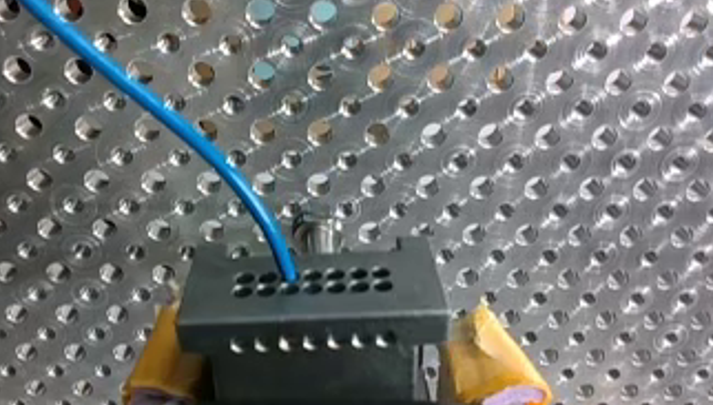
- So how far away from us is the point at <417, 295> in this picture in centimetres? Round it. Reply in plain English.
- Along the camera's viewing axis, the point at <417, 295> is 12 cm out.
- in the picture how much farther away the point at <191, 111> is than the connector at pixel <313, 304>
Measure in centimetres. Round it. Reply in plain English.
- How much farther the point at <191, 111> is than the connector at pixel <313, 304> from the camera: 11 cm.
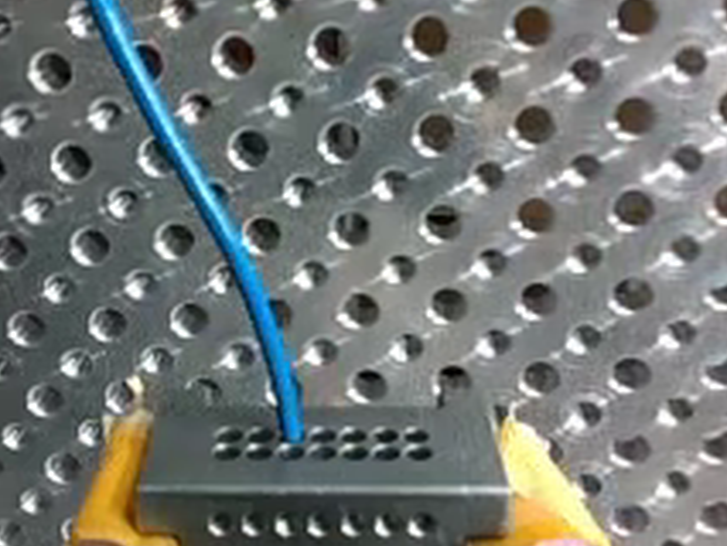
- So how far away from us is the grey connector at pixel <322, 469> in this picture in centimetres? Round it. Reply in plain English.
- Along the camera's viewing axis, the grey connector at pixel <322, 469> is 12 cm out.
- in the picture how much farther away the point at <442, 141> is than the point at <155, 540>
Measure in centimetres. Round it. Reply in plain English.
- How much farther the point at <442, 141> is than the point at <155, 540> from the camera: 10 cm.
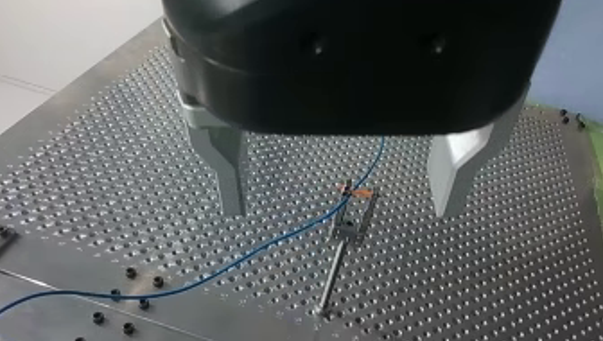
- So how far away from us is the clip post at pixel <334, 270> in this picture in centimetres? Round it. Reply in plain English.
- Along the camera's viewing axis, the clip post at pixel <334, 270> is 52 cm out.
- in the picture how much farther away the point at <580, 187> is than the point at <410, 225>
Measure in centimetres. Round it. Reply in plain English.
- How much farther the point at <580, 187> is than the point at <410, 225> from the camera: 14 cm.
